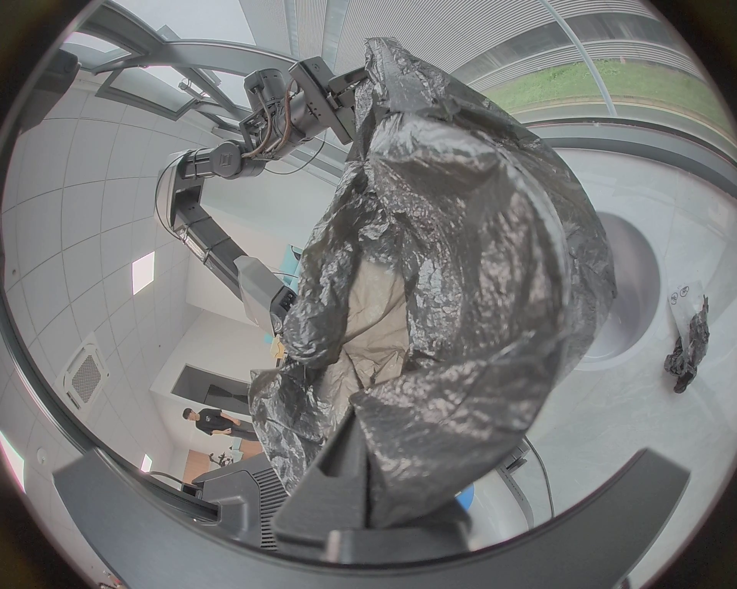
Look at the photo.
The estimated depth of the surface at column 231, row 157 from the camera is 21.1 centimetres.
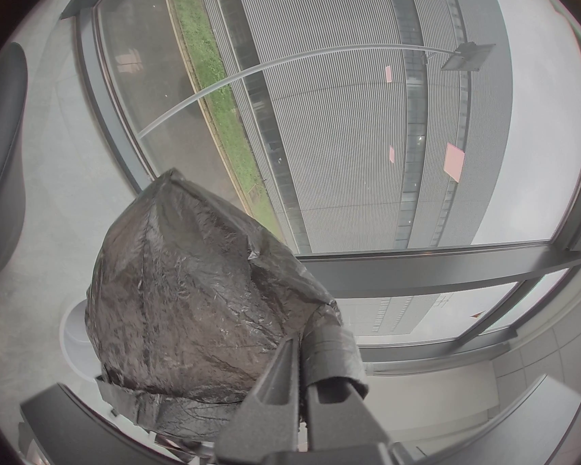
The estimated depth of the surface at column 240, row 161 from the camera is 55.2 centimetres.
